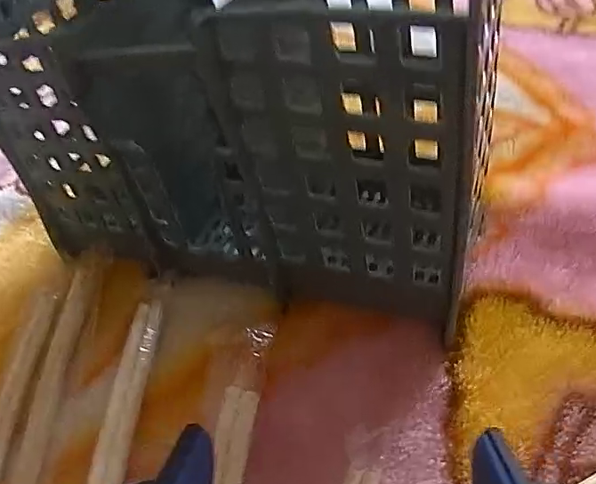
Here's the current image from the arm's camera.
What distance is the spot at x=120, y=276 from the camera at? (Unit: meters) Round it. 0.22 metres
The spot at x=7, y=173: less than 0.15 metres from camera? no
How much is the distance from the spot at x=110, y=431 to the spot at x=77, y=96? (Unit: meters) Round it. 0.10 metres
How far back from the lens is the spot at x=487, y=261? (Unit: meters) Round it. 0.19 metres
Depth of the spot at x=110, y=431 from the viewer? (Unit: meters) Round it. 0.16 metres
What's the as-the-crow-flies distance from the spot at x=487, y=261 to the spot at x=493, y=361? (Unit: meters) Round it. 0.04 metres
